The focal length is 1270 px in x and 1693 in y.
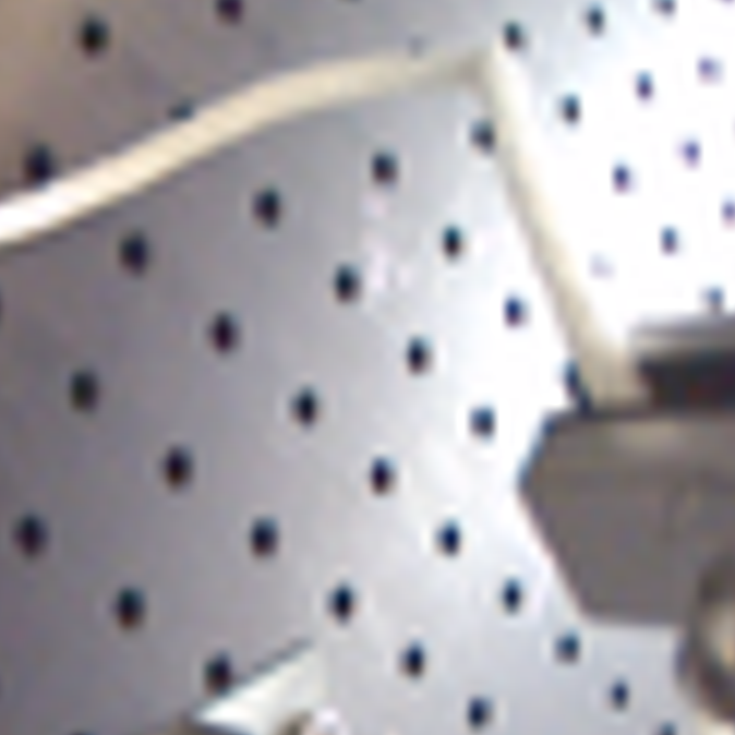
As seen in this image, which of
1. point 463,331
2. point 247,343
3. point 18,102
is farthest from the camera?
point 463,331

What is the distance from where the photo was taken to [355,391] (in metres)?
0.292

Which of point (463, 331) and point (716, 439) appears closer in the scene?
point (716, 439)

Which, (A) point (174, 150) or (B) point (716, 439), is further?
(A) point (174, 150)

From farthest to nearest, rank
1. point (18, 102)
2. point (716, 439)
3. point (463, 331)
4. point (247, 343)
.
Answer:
point (463, 331) > point (247, 343) > point (18, 102) > point (716, 439)

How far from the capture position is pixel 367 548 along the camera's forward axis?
11.52 inches

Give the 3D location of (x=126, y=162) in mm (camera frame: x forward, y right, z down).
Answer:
(252, -48, -31)

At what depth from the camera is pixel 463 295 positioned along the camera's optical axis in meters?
0.315

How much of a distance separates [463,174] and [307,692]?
0.106 metres

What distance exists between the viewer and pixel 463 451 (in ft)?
1.025

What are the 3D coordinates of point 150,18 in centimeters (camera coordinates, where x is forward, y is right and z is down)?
(26.1, -4.5, -5.6)

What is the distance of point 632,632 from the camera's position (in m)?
0.352

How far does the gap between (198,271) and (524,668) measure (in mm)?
120

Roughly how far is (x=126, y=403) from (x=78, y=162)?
0.038 meters

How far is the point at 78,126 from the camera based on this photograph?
0.820 ft

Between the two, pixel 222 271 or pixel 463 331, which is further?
pixel 463 331

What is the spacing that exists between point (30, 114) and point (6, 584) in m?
0.070

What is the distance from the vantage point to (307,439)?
28.3cm

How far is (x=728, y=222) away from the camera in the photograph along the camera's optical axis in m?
0.395

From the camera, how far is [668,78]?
37.3 cm

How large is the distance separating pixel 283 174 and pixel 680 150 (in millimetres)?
148

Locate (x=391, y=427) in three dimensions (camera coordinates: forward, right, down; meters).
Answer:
(0.298, 0.006, 0.011)

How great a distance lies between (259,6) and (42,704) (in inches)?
4.88
